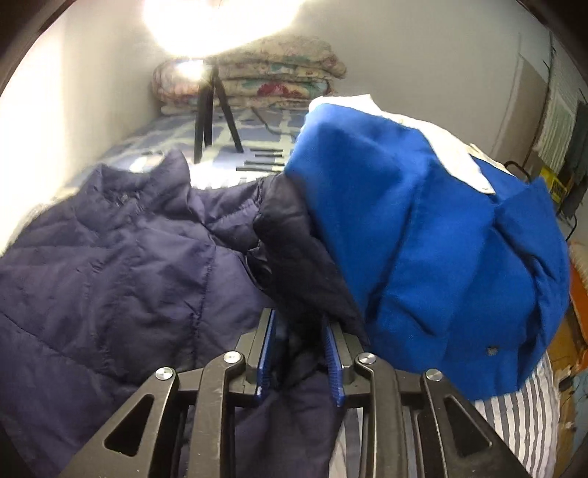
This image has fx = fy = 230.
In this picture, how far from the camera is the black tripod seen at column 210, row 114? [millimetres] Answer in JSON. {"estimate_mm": 349}
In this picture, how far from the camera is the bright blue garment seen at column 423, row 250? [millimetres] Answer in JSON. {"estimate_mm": 115}
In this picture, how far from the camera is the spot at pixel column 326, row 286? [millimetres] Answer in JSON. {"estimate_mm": 108}
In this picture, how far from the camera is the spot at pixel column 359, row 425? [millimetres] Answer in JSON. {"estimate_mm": 106}
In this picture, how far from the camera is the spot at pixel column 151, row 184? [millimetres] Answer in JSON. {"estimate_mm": 229}
